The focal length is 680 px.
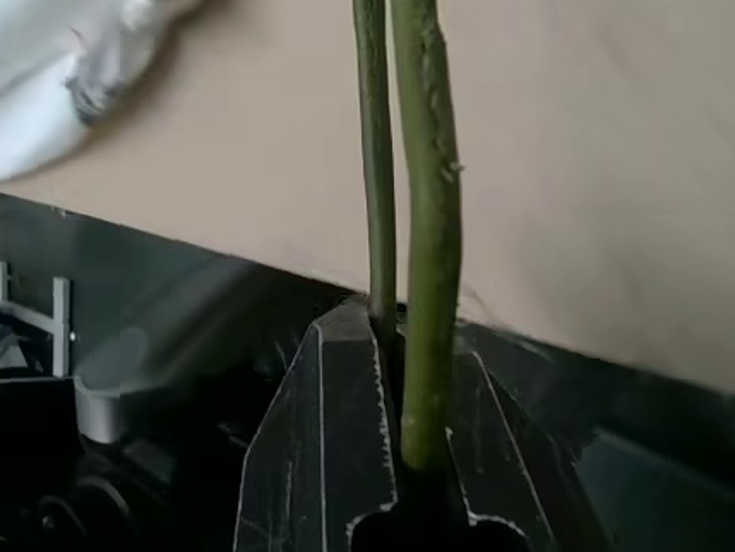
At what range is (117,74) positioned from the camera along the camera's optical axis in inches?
8.38

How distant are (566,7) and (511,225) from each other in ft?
0.137

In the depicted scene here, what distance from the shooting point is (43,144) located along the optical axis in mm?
252

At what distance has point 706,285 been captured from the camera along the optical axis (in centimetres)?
11.6

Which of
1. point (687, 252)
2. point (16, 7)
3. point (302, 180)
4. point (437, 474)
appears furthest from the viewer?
point (16, 7)

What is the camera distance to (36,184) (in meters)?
0.268

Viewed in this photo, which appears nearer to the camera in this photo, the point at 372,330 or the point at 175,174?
the point at 372,330

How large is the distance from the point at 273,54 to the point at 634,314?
0.368 ft

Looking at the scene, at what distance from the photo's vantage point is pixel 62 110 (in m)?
0.236

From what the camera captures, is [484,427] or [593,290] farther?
[593,290]

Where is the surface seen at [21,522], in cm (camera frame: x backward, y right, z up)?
(-27.1, -14.5, -10.3)

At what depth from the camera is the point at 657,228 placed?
121mm

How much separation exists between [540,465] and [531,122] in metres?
0.086

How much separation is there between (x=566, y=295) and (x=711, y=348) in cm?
2.7

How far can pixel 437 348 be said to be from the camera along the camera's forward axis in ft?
0.203

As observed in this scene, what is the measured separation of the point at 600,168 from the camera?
0.415 ft

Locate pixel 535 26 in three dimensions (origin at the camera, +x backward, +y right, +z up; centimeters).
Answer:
(-13.3, 3.2, 4.8)

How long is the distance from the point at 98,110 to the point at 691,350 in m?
0.194

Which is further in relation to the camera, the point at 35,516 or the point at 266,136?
the point at 35,516

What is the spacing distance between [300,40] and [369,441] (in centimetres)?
13.4

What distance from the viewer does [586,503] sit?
2.44 inches

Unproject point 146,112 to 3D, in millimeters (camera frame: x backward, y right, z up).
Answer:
(-215, -71, 53)

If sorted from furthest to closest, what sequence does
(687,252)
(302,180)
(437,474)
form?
(302,180), (687,252), (437,474)
